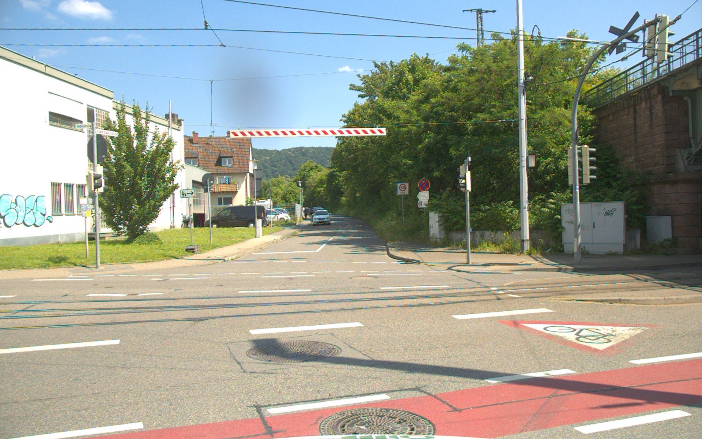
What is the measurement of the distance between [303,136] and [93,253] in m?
8.71

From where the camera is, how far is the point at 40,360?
20.5ft

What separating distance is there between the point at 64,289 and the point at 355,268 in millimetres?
8201

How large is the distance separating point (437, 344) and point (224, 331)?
2760 millimetres

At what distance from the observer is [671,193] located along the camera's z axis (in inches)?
807

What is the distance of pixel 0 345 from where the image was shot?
7017 millimetres

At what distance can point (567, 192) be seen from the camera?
21.8 m

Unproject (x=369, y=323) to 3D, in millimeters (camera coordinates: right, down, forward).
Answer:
(174, 1385, 8002)

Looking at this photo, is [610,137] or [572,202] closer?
[572,202]

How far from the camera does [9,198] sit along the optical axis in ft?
84.7

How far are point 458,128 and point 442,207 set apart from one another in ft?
12.6

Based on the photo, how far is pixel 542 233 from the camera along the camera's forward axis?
22.4 meters

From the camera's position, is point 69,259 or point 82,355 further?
point 69,259

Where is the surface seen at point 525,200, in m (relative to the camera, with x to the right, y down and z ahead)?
(6.10, -0.52, 21.34)

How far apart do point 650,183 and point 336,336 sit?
60.9ft

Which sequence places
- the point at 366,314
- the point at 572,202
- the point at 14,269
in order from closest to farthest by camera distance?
the point at 366,314 < the point at 14,269 < the point at 572,202

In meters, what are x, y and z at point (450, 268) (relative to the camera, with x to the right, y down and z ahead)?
(2.95, 1.57, 18.53)

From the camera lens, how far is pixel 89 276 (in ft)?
54.8

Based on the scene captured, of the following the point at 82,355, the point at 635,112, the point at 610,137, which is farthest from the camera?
the point at 610,137

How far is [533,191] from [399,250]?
6373 millimetres

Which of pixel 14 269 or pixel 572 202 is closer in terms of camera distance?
pixel 14 269

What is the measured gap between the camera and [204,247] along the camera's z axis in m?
24.7

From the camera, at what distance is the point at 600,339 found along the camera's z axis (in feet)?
23.1
